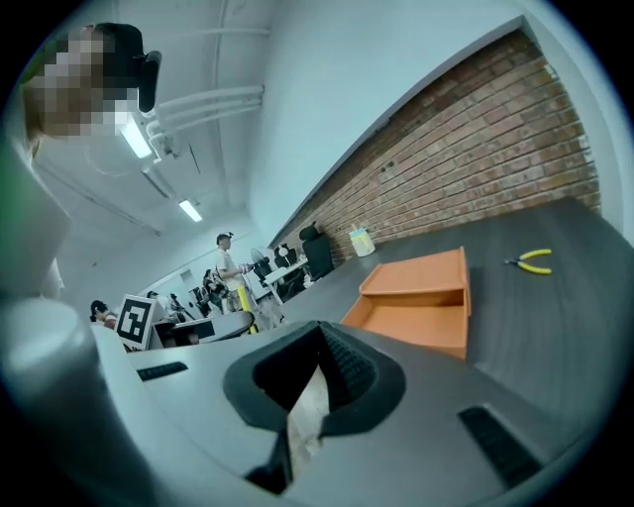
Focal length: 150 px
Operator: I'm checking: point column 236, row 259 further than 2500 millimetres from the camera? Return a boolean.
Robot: True
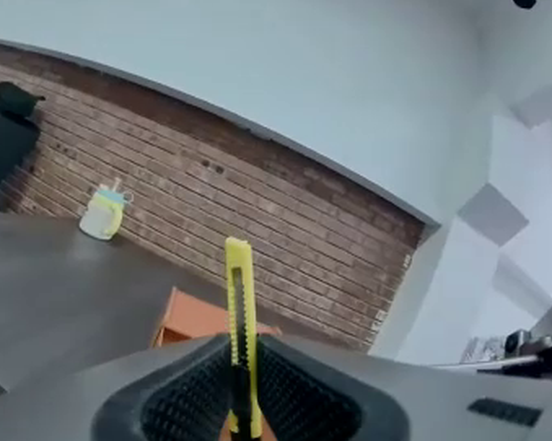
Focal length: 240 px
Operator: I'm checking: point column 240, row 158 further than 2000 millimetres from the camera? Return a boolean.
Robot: False
